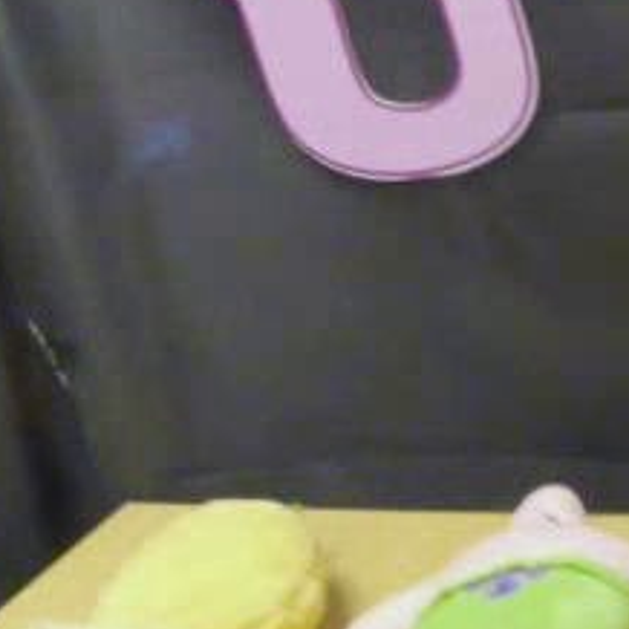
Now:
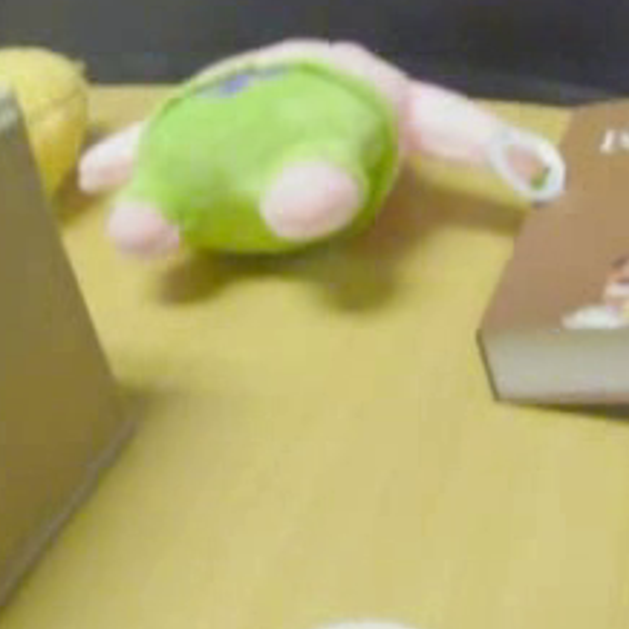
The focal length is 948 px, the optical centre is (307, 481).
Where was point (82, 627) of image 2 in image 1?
out of view
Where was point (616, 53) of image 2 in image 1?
out of view
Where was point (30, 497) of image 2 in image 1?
out of view
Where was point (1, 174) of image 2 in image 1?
out of view
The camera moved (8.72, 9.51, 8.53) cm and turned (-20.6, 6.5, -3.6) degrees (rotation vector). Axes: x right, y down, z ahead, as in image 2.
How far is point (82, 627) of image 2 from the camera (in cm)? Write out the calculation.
Same point in image 1: out of view, so can't triangulate
Depth by eye: about 32.8 cm
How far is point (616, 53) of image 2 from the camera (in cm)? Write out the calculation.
Same point in image 1: out of view, so can't triangulate
Depth by eye: about 67.8 cm
